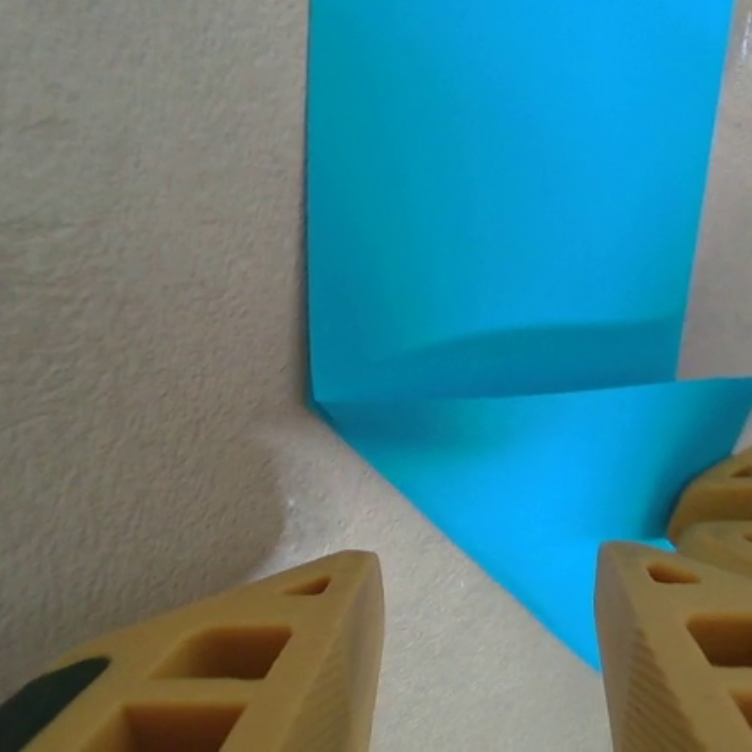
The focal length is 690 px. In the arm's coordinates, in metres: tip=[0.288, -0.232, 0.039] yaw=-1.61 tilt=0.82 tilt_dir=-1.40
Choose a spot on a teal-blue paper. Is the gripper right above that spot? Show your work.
Teal-blue paper: pixel (516, 60)
Spot straight below the gripper: (376, 509)
Error right in the picture: about 0.028 m
Error up in the picture: about 0.068 m
Picture right, in the arm's axes = (cos(yaw), sin(yaw)) = (cos(-1.61), sin(-1.61)) = (-0.039, -0.999)
Picture up, in the arm's axes = (-sin(yaw), cos(yaw)) = (0.999, -0.039)
Move = error right * picture right + error up * picture up = 0.028 * (-0.039, -0.999) + 0.068 * (0.999, -0.039) = (0.067, -0.031) m
New position = tip + move = (0.288, -0.232) + (0.067, -0.031) = (0.355, -0.263) m
Distance to move = sqrt(0.067^2 + (-0.031)^2) = 0.074 m
Lined up (within 0.02 m)? 0.074 >= 0.02, so no
